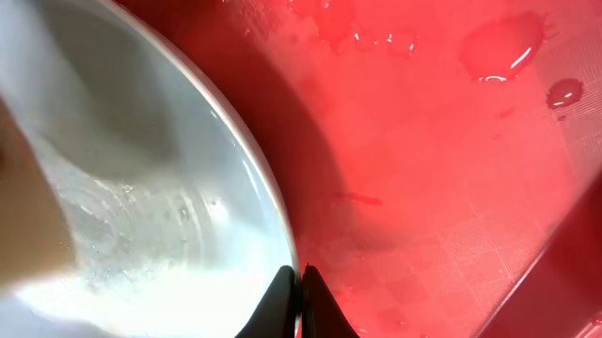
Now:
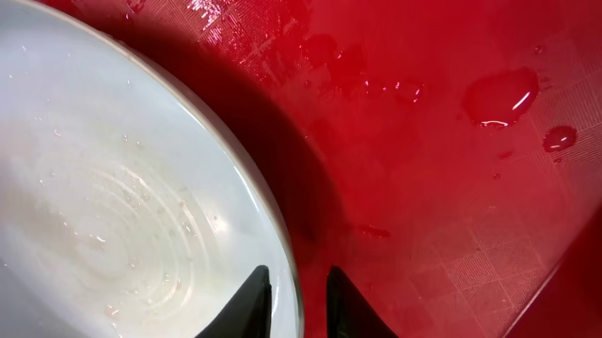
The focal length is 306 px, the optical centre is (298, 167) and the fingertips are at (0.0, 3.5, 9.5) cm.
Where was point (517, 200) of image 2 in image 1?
[518, 163]
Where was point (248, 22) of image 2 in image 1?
out of view
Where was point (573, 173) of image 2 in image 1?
[578, 131]
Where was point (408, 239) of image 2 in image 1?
[402, 208]
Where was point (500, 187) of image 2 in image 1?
[501, 148]
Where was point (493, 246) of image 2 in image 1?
[491, 213]
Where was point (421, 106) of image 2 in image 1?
[416, 60]
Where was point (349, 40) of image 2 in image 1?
out of view
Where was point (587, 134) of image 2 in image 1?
[595, 88]
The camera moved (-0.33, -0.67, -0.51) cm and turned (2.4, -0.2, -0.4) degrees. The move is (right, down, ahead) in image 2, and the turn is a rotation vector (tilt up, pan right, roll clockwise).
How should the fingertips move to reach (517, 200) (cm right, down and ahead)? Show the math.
Same point in image 1: (518, 163)
Lens distortion: small
Corrected for the turn = (518, 163) rotated by (-2.4, 0.2, 0.4) degrees = (520, 177)
Shift in y = 177 - 200 = -23 px
Pixels from centre = 177 - 167 = 10 px
Depth = (focal length * move down - pixels from centre * move ahead) / shift = (306 * (-0.67) - 10 * (-0.51)) / (-23) = (-205.02 - (-5.1)) / (-23) = -199.92 / (-23) = 8.7 cm
Right of the camera = (x - centre x) * depth / focal length = (517 - 298) * 8.7 / 306 = 6.2 cm
Down from the camera = (y - centre y) * depth / focal length = (200 - 167) * 8.7 / 306 = 0.9 cm
Offset = (right, down, depth) - fingertips = (6.2, 0.9, 8.7) - (0.0, 3.5, 9.5) = (6.2, -2.6, -0.8) cm
Between the fingers? no
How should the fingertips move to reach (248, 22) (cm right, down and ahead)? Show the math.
Same point in image 1: out of view, so can't triangulate
Estimated depth ≈ 8.1 cm
Right of the camera = (x - centre x) * depth / focal length = (248 - 298) * 8.1 / 306 = -1.3 cm
Down from the camera = (y - centre y) * depth / focal length = (22 - 167) * 8.1 / 306 = -3.8 cm
Offset = (right, down, depth) - fingertips = (-1.3, -3.8, 8.1) - (0.0, 3.5, 9.5) = (-1.3, -7.3, -1.4) cm
Between the fingers? no
